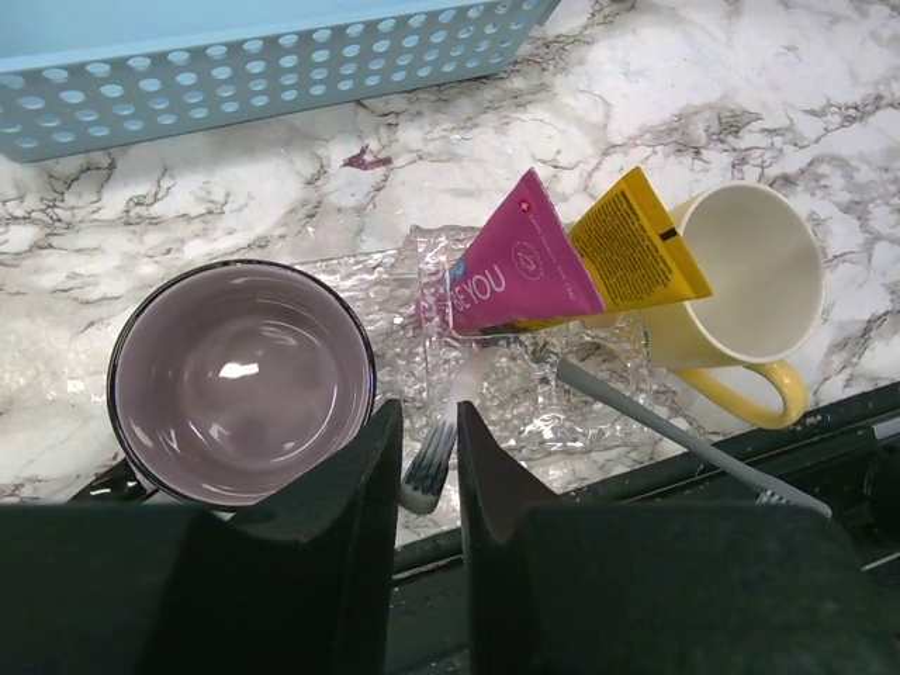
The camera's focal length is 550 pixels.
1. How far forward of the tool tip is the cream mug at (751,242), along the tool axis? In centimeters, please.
About 12.9 centimetres.
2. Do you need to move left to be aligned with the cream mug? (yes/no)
No.
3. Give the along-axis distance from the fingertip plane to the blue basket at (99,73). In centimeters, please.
About 13.3 centimetres.
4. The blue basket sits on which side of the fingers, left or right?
Left.
